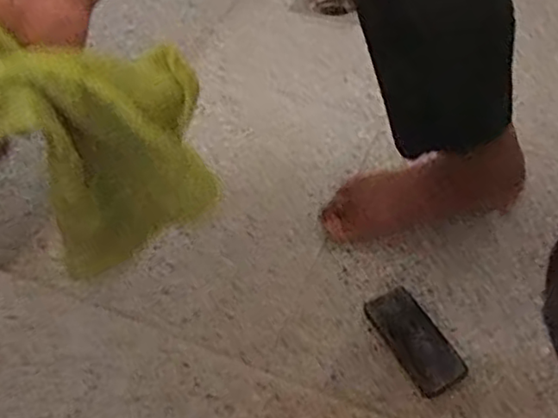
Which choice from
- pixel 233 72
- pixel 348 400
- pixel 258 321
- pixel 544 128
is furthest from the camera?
pixel 233 72

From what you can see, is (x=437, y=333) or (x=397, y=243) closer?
(x=437, y=333)

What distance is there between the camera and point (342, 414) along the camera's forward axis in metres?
0.57

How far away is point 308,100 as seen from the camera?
0.88 metres

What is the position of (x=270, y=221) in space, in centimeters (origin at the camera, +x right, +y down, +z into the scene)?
(-0.9, 1.3, 74.7)

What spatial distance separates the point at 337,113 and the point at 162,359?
15.99 inches

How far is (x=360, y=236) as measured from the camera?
2.328 ft

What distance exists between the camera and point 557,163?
78.1cm

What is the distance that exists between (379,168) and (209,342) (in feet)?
0.98

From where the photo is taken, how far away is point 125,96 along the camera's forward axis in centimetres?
37.4

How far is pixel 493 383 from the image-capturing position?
23.66 inches

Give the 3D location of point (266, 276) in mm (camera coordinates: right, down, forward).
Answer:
(-13, 70, 697)

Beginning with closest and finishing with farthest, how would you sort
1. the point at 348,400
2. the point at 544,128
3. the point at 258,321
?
the point at 348,400
the point at 258,321
the point at 544,128

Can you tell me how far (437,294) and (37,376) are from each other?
385 millimetres

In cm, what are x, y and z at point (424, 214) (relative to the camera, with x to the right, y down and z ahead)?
(16.0, 0.5, 72.0)

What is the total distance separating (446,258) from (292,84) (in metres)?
0.35

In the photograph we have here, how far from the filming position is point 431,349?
620 mm

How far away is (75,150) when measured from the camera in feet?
1.22

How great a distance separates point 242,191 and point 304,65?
0.852 ft

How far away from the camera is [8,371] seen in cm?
60.7

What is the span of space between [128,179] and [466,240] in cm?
42.6

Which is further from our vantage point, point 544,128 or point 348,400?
point 544,128

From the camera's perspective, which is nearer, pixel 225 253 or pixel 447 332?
pixel 447 332
